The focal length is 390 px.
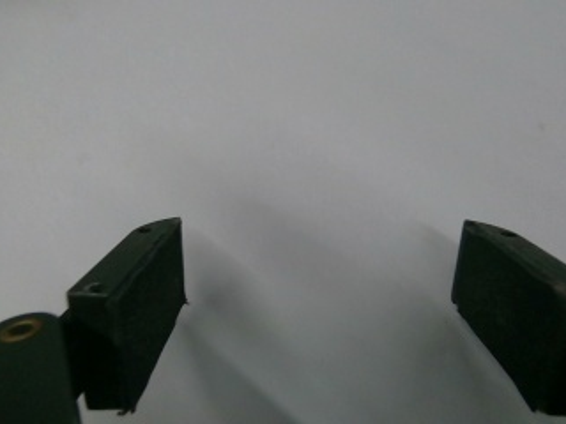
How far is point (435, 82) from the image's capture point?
15.3 centimetres

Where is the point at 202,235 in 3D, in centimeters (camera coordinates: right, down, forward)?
(-2.6, 0.8, 12.4)

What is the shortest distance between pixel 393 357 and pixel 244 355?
0.041m

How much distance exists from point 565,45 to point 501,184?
0.276 ft

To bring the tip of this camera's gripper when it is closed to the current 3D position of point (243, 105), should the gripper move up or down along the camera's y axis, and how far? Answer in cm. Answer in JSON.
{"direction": "up", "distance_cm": 4.8}

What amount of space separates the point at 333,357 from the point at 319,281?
2.2 centimetres

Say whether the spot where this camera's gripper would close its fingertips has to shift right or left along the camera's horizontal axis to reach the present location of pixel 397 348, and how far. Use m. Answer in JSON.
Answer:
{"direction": "right", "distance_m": 0.024}

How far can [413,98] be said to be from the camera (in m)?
0.149

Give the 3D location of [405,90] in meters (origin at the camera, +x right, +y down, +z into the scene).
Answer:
(0.048, -0.048, 0.151)

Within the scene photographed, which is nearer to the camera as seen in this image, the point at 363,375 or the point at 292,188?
the point at 363,375

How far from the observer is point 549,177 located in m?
0.132

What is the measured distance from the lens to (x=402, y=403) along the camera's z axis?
0.336ft

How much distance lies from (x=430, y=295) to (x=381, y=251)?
0.063 feet

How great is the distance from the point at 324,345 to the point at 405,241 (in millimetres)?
41

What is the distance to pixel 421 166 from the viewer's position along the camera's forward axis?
13.4 centimetres

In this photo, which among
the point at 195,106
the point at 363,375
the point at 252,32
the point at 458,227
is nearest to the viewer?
the point at 363,375

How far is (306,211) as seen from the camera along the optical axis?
0.127 meters

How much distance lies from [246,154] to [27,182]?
8.0 cm

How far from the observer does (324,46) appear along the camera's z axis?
16.3cm

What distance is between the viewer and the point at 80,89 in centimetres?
15.4

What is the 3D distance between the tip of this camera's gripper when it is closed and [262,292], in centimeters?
2.3

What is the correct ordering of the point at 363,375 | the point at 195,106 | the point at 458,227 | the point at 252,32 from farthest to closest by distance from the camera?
the point at 252,32, the point at 195,106, the point at 458,227, the point at 363,375

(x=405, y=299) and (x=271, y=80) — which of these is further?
(x=271, y=80)

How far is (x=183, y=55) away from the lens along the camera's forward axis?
162 mm

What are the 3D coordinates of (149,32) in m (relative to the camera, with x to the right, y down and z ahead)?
(-0.059, -0.080, 0.169)

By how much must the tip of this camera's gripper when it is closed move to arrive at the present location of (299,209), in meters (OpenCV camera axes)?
(-0.003, -0.007, 0.014)

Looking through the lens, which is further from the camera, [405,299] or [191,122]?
[191,122]
